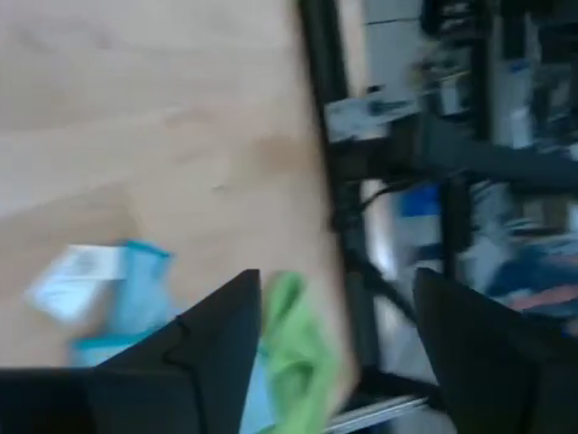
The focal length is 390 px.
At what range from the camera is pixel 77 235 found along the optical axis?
0.915 ft

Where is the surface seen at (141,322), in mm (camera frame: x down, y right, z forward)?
(82, -114, 306)

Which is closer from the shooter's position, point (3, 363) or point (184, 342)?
point (184, 342)

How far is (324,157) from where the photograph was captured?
0.538m

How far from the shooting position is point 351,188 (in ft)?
1.824

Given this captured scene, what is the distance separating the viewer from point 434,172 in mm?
462

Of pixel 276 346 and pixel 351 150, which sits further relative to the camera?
pixel 351 150

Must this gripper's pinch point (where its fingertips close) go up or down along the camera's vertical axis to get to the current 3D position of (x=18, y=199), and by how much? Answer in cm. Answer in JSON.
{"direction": "up", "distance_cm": 3.1}

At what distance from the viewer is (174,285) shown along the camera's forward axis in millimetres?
344

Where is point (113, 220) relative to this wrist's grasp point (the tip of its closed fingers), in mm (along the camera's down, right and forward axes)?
(-18, -147, 191)

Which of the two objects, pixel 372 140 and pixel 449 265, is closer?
pixel 372 140

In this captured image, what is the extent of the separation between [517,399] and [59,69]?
308 mm

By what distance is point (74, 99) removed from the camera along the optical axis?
0.274m

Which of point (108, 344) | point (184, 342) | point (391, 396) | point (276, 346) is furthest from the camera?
point (391, 396)

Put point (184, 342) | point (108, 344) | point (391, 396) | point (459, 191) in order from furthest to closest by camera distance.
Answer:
point (459, 191)
point (391, 396)
point (108, 344)
point (184, 342)

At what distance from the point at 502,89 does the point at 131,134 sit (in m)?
0.815

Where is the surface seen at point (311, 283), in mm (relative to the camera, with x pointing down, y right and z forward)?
(90, 30, 523)

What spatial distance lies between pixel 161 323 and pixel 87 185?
0.406 feet

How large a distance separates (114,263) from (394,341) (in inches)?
22.17

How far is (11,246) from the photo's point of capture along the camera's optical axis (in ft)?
0.809

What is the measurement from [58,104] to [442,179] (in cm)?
39.9

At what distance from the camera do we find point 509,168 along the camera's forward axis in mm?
456

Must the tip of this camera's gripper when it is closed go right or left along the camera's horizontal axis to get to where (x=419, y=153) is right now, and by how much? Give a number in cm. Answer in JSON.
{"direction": "right", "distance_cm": 13.9}

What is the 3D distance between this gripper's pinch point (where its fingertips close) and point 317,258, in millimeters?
426

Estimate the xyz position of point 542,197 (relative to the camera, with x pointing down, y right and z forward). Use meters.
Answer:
(-0.027, 0.343, 0.511)

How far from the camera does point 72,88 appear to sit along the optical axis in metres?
0.274

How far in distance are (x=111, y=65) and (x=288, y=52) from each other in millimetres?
232
